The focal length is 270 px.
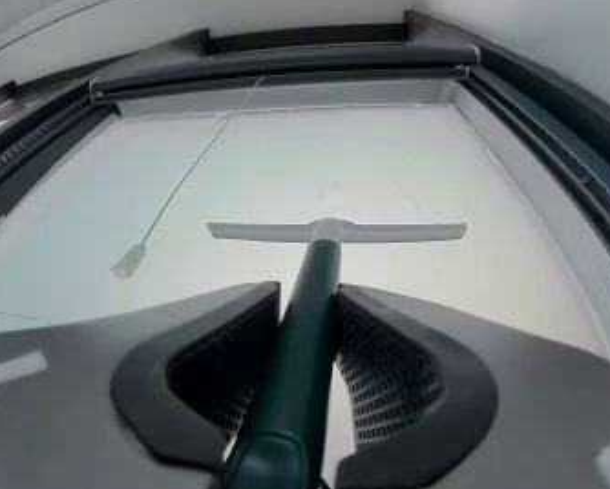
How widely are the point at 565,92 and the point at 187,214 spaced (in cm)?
46.6

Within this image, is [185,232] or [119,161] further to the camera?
[119,161]

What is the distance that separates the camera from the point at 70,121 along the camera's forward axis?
0.422 m

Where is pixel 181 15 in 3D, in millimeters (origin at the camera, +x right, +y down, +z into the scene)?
(-572, -962, 879)

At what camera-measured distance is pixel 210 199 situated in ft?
1.093

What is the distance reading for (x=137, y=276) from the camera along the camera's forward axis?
0.873 ft

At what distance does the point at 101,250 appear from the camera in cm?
28.9

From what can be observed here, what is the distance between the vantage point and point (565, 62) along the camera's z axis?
221 mm

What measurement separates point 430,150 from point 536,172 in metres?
0.146

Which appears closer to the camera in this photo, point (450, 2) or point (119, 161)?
point (119, 161)

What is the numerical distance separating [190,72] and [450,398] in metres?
0.550

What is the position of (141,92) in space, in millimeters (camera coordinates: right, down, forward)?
(-333, -280, 445)

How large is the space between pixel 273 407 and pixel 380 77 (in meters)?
0.456

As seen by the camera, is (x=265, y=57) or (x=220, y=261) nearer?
(x=220, y=261)

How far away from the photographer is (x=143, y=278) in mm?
265

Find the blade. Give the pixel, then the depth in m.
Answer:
(336, 234), 0.176 m

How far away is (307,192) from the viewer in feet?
1.062

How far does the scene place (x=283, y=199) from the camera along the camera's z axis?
321 mm
